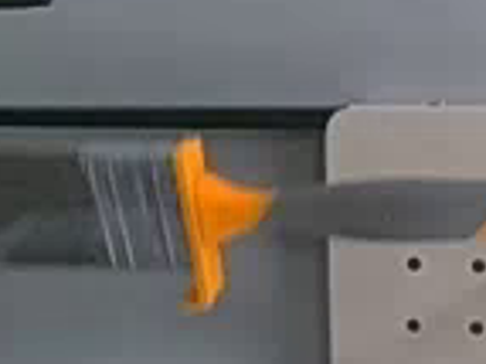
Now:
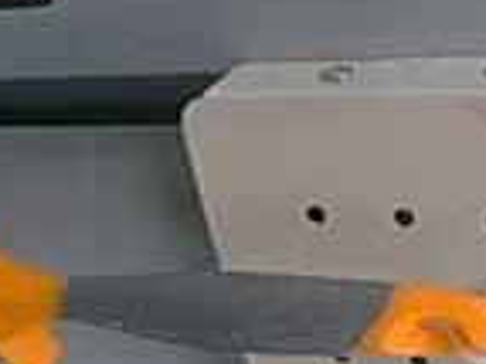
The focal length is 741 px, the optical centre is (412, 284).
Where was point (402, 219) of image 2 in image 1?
hidden
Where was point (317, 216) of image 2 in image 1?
hidden
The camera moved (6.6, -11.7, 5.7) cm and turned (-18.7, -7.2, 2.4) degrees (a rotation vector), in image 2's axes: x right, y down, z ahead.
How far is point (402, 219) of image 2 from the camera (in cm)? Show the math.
Match in image 1: hidden, so can't triangulate
Depth by eye ≈ 22.9 cm
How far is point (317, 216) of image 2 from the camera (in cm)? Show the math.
Match in image 1: hidden, so can't triangulate
Depth by eye ≈ 23.7 cm
